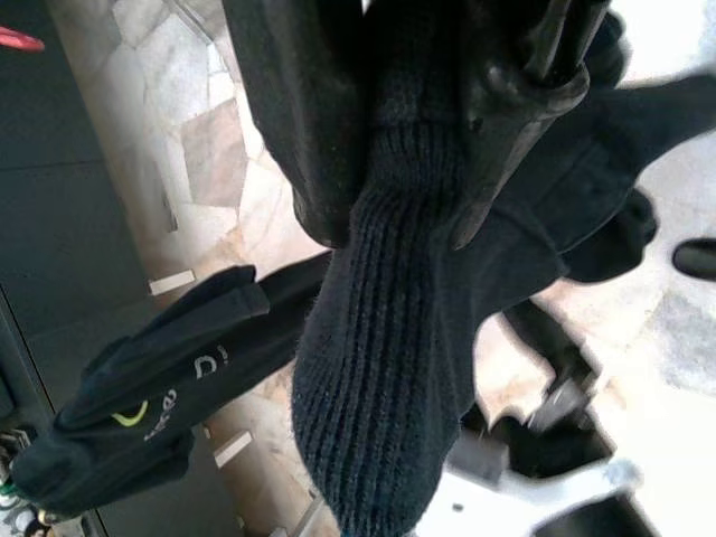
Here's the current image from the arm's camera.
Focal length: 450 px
**Question:** Is the distance from the camera to the point at 125,45 greater than the distance to the point at 322,424? Answer yes or no.
**Answer:** yes

**Question:** Tell me the distance from the camera to the point at 251,215. No need to be exact.
**Answer:** 120 centimeters

**Question:** Which of the point at 324,364 or the point at 657,34 is the shorter distance from the camera?
**Answer:** the point at 324,364

**Question:** Need depth of the point at 542,120 from the camera. No need to be exact.
**Answer:** 6 centimeters

**Question:** Let me know the depth of the point at 216,143. No need to be exact.
**Answer:** 119 centimeters

